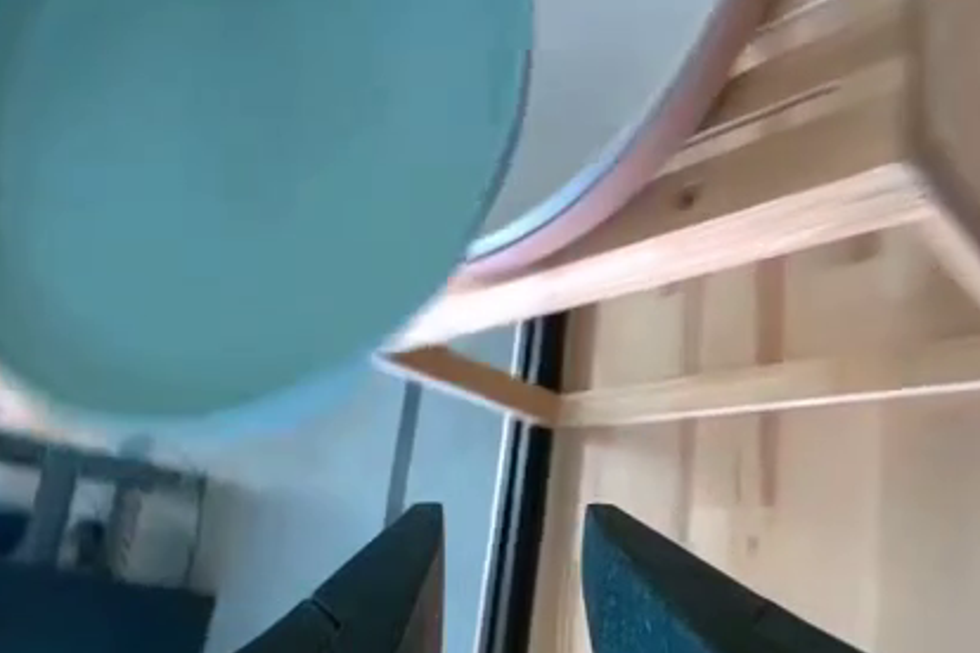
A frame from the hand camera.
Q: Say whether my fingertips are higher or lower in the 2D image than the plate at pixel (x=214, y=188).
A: lower
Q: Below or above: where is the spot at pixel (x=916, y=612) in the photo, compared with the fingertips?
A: below
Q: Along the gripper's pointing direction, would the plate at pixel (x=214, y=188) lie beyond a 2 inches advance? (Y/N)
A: Y
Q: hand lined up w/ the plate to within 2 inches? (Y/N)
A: N
